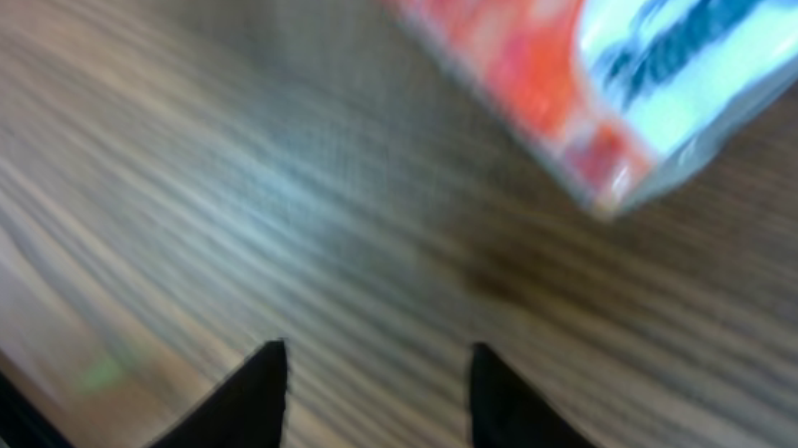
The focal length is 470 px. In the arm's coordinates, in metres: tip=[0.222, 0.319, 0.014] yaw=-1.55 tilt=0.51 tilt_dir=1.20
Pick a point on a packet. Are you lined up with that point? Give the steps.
Packet: at (629, 40)
Spot straight below the gripper: (426, 307)
Offset right in the picture ≈ 0.038 m
Offset up in the picture ≈ 0.061 m
Picture right, in the arm's axes = (cos(yaw), sin(yaw)) = (cos(-1.55), sin(-1.55)) = (0.021, -1.000)
Picture up, in the arm's axes = (-sin(yaw), cos(yaw)) = (1.000, 0.021)
Move = offset right · picture right + offset up · picture up = 0.038 · (0.021, -1.000) + 0.061 · (1.000, 0.021) = (0.062, -0.037) m
Target = tip + move = (0.222, 0.319) + (0.062, -0.037) = (0.284, 0.282) m
Distance to move = √(0.062² + (-0.037)²) = 0.072 m
Lined up (within 0.02 m)? 0.072 ≥ 0.02, so no
